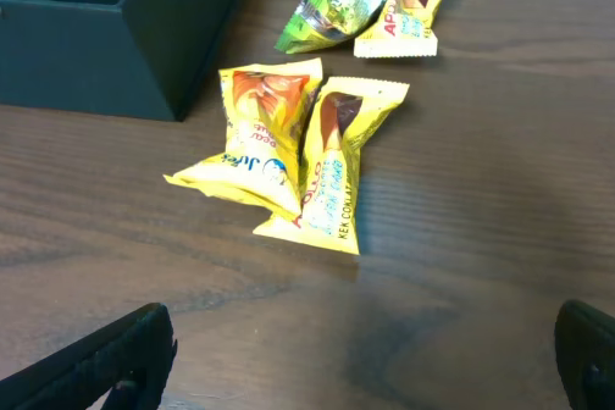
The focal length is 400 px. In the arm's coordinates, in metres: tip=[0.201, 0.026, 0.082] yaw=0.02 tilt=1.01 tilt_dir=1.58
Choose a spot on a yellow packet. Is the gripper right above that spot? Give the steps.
Yellow packet: pixel (356, 100)
Going straight down, the gripper lands at: (352, 385)
Offset right in the image ≈ 0.000 m
Offset up in the image ≈ 0.140 m
Image right, in the arm's axes = (cos(yaw), sin(yaw)) = (cos(0.02), sin(0.02)) = (1.000, 0.020)
Image up, in the arm's axes = (-sin(yaw), cos(yaw)) = (-0.020, 1.000)
Move = offset right · image right + offset up · image up = 0.000 · (1.000, 0.020) + 0.140 · (-0.020, 1.000) = (-0.003, 0.140) m
New position = tip + move = (0.201, 0.026) + (-0.003, 0.140) = (0.198, 0.166) m
Length of the move = √((-0.003)² + 0.140²) = 0.140 m
Lined up (within 0.02 m)? 0.140 ≥ 0.02, so no
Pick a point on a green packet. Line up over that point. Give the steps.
Green packet: pixel (332, 15)
Going straight down, the gripper lands at: (352, 385)
Offset right in the image ≈ -0.017 m
Offset up in the image ≈ 0.213 m
Image right, in the arm's axes = (cos(yaw), sin(yaw)) = (cos(0.02), sin(0.02)) = (1.000, 0.020)
Image up, in the arm's axes = (-sin(yaw), cos(yaw)) = (-0.020, 1.000)
Move = offset right · image right + offset up · image up = -0.017 · (1.000, 0.020) + 0.213 · (-0.020, 1.000) = (-0.021, 0.213) m
New position = tip + move = (0.201, 0.026) + (-0.021, 0.213) = (0.180, 0.239) m
Length of the move = √((-0.021)² + 0.213²) = 0.214 m
Lined up before moving (within 0.02 m)? 0.214 ≥ 0.02, so no
